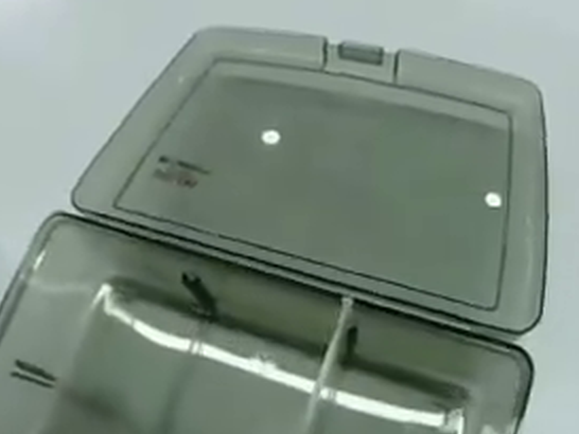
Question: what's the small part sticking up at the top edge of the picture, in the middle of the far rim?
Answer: it looks like the clasp tab used to close the container.

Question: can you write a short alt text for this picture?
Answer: an open, smoky see-through plastic case with its lid folded back on a pale surface.

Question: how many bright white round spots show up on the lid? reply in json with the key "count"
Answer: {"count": 2}

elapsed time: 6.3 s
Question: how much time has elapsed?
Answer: 6.3 s

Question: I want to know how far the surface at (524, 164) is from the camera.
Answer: 14.8 cm

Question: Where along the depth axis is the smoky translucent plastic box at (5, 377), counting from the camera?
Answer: 12.6 cm

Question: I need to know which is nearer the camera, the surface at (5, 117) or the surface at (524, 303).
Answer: the surface at (524, 303)

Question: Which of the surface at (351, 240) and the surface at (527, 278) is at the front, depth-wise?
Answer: the surface at (527, 278)

